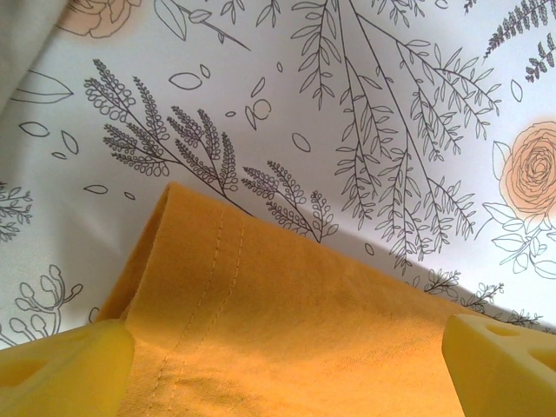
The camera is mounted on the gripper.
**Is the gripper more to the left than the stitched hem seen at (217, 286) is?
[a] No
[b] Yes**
a

